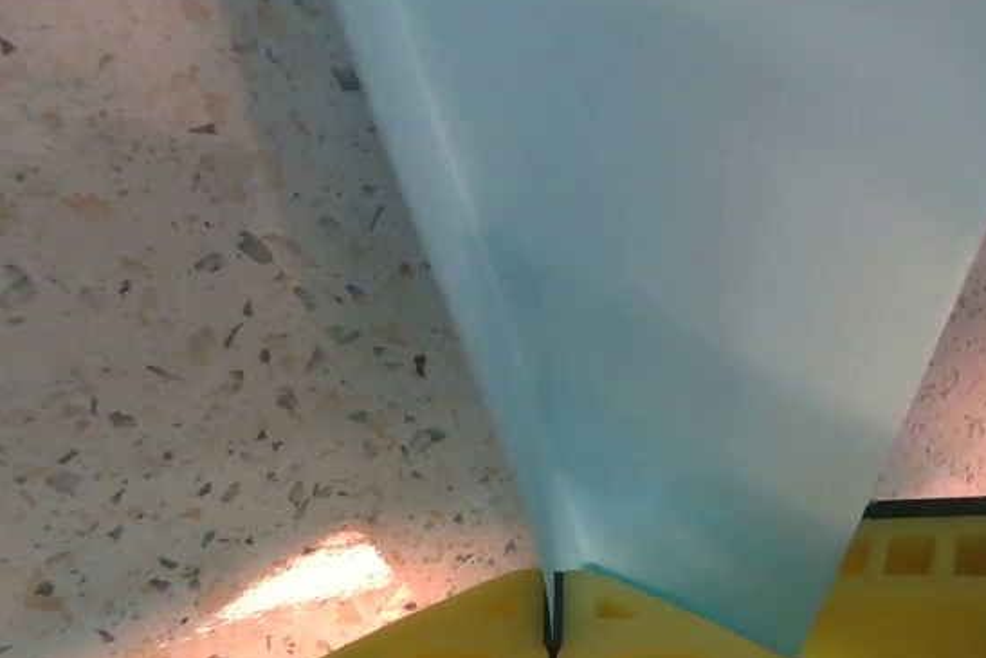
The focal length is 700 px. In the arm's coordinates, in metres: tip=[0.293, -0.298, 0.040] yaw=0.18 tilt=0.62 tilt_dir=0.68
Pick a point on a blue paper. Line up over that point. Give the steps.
Blue paper: pixel (703, 161)
Spot straight below the gripper: (463, 526)
Gap right in the picture ≈ 0.021 m
Gap up in the picture ≈ 0.057 m
Picture right, in the arm's axes = (cos(yaw), sin(yaw)) = (cos(0.18), sin(0.18)) = (0.984, 0.179)
Picture up, in the arm's axes = (-sin(yaw), cos(yaw)) = (-0.179, 0.984)
Move = gap right × picture right + gap up × picture up = 0.021 × (0.984, 0.179) + 0.057 × (-0.179, 0.984) = (0.010, 0.060) m
New position = tip + move = (0.293, -0.298) + (0.010, 0.060) = (0.303, -0.238) m
Distance to move = √(0.010² + 0.060²) = 0.061 m
Lined up to begin with (within 0.02 m)? 0.061 ≥ 0.02, so no
